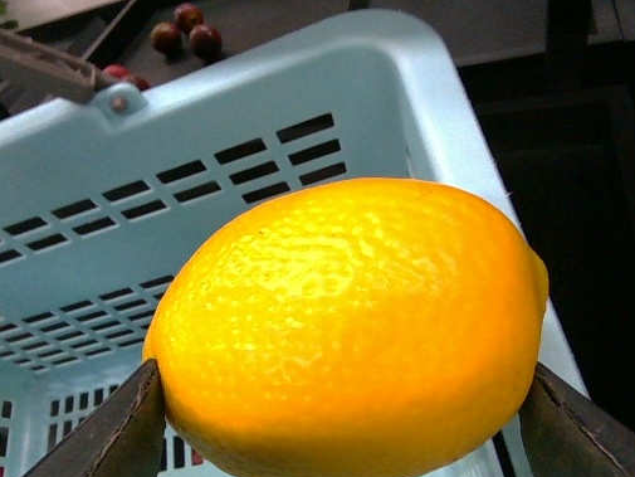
Q1. Quick one: depth of the basket at (50, 196) (cm)? Digits only.
A1. 22.5

Q2. What is the distance between the camera and the lemon at (345, 316) (cm)? Digits only.
A2. 7.8

Q3. how far apart the lemon at (345, 316) and point (40, 394)
Measure in cm. Digits only.
A3. 36.2

